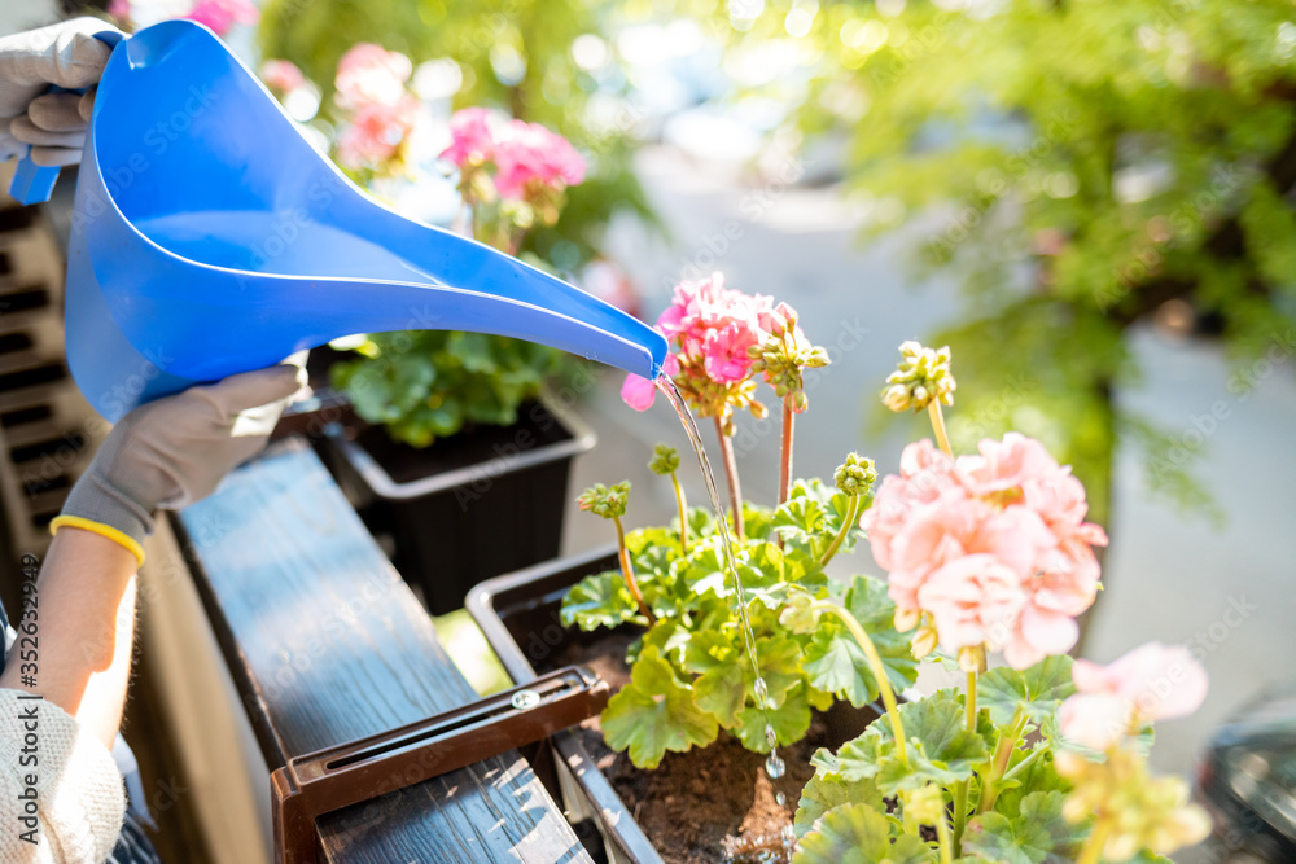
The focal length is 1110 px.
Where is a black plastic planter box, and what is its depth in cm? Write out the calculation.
Pixel: (462, 498)
Endpoints: (358, 508), (565, 485)
Apparent size = √((565 - 358)² + (508 - 485)²) = 208 px
Actual size ≈ 18.5 cm
Depth = focal length × actual size / apparent size = 1110 × 18.5 / 208 = 98.7 cm
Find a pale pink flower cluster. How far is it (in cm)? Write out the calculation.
Pixel: (989, 547)
Endpoints: (893, 474), (1077, 614)
Apparent size = √((1077 - 893)² + (614 - 474)²) = 231 px
Actual size ≈ 9.3 cm
Depth = focal length × actual size / apparent size = 1110 × 9.3 / 231 = 44.7 cm
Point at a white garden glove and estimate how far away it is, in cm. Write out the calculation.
Pixel: (175, 454)
Endpoints: (51, 529), (302, 360)
Apparent size = √((302 - 51)² + (529 - 360)²) = 303 px
Actual size ≈ 18.4 cm
Depth = focal length × actual size / apparent size = 1110 × 18.4 / 303 = 67.4 cm
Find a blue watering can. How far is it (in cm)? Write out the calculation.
Pixel: (263, 244)
Endpoints: (77, 187), (662, 358)
Apparent size = √((662 - 77)² + (358 - 187)²) = 609 px
Actual size ≈ 35.3 cm
Depth = focal length × actual size / apparent size = 1110 × 35.3 / 609 = 64.3 cm
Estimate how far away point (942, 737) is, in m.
0.517
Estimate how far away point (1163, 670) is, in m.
0.409
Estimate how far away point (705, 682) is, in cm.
62.2
